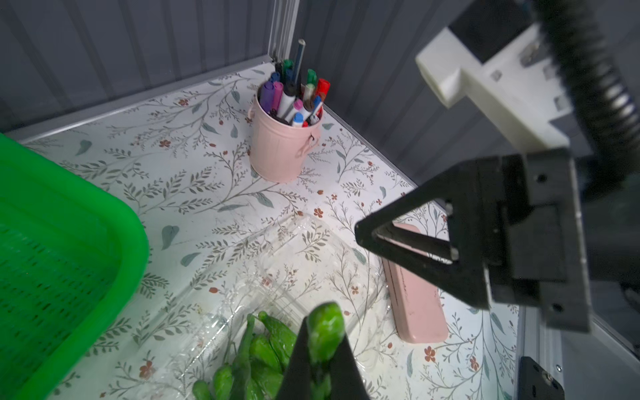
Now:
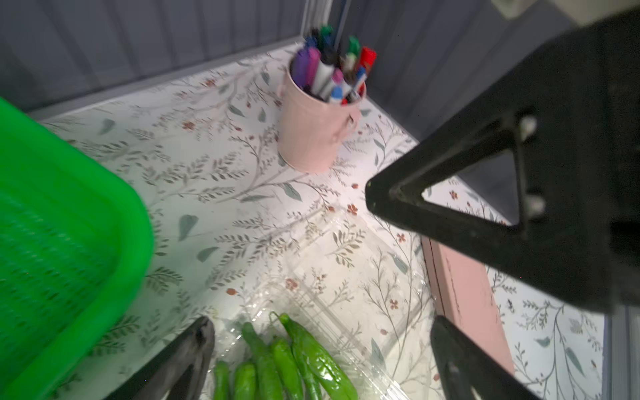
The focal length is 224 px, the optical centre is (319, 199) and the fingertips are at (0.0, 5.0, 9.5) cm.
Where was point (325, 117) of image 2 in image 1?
[290, 137]
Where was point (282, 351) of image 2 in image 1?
[262, 344]
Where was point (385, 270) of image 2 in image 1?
[347, 262]
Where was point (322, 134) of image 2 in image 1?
[289, 150]
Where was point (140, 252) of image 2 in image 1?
[137, 262]
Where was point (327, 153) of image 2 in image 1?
[294, 165]
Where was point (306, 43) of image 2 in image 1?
[271, 76]
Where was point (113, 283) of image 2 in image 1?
[113, 290]
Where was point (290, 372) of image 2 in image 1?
[271, 359]
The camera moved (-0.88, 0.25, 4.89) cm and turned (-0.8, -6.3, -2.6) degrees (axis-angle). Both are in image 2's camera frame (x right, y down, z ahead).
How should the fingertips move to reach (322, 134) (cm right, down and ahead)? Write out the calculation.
In image 1: (289, 150)
Lens distortion: small
With the camera's turn undone = (289, 150) rotated by (0.8, 6.3, 2.6) degrees = (316, 146)
Shift in y = 146 - 134 = 12 px
Pixels from centre = 146 - 199 = -53 px
Depth = (focal length * move down - pixels from centre * move ahead) / shift = (224 * 0.25 - (-53) * 4.89) / 12 = (56 - (-259.17)) / 12 = 315.17 / 12 = 26.3 cm
Right of the camera ≈ 0.4 cm
Down from the camera ≈ -7.1 cm
Offset = (right, down, depth) - fingertips = (0.4, -7.1, 26.3) - (0.0, 5.0, 9.5) = (0.4, -12.1, 16.8) cm
Would closing now pinch that exact spot? no
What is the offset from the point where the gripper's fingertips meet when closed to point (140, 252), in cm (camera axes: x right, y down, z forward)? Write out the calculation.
In image 1: (137, 262)
Lens distortion: small
With the camera's turn undone = (137, 262) rotated by (0.8, 6.3, 2.6) degrees = (173, 247)
Shift in x = 173 - 140 = 33 px
Pixels from centre = 173 - 319 = -146 px
Depth = (focal length * move right - pixels from centre * move ahead) / shift = (224 * (-0.88) - (-146) * 4.89) / 33 = (-197.12 - (-713.94)) / 33 = 516.82 / 33 = 15.7 cm
Right of the camera ≈ -12.6 cm
Down from the camera ≈ 3.5 cm
Offset = (right, down, depth) - fingertips = (-12.6, 3.5, 15.7) - (0.0, 5.0, 9.5) = (-12.6, -1.5, 6.2) cm
Would closing now pinch that exact spot? no
